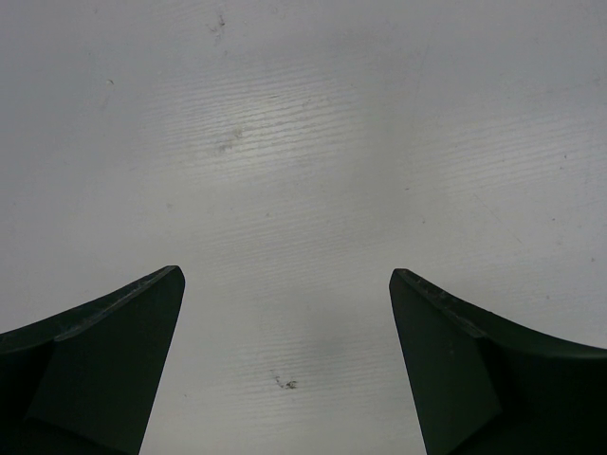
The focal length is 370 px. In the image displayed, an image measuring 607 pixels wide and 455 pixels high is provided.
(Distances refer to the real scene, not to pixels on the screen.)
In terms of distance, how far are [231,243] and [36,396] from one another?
0.698ft

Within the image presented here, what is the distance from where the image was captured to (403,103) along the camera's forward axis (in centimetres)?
26.2

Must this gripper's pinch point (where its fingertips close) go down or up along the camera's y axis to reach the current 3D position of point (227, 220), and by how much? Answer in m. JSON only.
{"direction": "up", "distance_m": 0.027}

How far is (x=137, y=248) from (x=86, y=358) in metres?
0.218

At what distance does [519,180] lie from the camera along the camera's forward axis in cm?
25.7

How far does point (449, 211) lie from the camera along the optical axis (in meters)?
0.263

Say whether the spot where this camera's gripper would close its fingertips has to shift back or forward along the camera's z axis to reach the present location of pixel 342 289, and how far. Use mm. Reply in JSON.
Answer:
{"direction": "forward", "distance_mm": 125}

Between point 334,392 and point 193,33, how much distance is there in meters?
0.290

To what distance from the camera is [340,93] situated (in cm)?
26.6

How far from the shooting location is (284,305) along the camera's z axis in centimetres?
27.9

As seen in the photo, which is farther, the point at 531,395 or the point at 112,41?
the point at 112,41

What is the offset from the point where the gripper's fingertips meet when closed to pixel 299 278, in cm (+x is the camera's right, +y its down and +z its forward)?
(0.5, 1.6, 12.7)

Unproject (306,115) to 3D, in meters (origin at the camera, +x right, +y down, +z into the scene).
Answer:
(0.005, -0.086, 0.269)

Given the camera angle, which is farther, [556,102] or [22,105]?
[22,105]

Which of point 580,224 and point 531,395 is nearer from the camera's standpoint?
point 531,395

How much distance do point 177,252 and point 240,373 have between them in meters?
0.105

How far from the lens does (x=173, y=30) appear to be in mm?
275

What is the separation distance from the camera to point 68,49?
0.283 meters

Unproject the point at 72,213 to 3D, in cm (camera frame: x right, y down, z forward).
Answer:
(-18.0, -1.6, 29.1)

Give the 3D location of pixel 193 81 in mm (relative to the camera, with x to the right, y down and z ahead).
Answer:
(-80, -113, 275)

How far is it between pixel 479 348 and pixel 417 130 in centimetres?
21.4

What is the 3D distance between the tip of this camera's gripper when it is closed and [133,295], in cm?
6.0

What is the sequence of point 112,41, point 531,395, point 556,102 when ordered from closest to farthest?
point 531,395, point 556,102, point 112,41

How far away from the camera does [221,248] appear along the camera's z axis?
0.281m

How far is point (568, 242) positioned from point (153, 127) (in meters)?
0.313

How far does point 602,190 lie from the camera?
252 millimetres

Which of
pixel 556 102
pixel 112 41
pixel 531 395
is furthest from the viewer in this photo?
pixel 112 41
